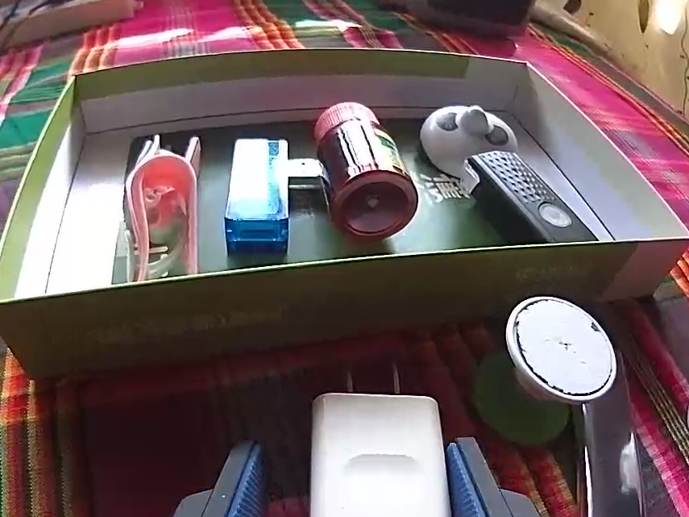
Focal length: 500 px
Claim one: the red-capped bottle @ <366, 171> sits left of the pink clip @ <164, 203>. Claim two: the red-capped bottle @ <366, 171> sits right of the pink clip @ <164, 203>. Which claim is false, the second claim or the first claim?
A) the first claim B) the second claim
A) the first claim
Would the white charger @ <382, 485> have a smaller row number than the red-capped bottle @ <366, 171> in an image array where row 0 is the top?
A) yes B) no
B) no
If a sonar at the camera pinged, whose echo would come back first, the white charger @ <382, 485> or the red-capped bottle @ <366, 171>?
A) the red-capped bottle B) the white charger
B) the white charger
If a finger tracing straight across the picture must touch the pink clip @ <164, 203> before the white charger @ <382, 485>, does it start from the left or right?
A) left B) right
A) left
